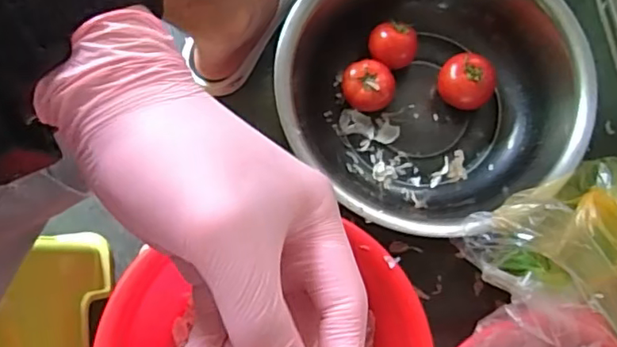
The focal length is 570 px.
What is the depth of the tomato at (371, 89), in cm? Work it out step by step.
Endpoints: (341, 85), (395, 85)
Physical size ~ 7.2 cm
Apparent size = 395 - 341 = 54 px
Depth = focal length * physical size / apparent size = 570 * 7.2 / 54 = 76.0 cm
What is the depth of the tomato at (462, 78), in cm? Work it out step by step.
Endpoints: (436, 81), (496, 81)
Physical size ~ 7.9 cm
Apparent size = 496 - 436 = 60 px
Depth = focal length * physical size / apparent size = 570 * 7.9 / 60 = 75.0 cm
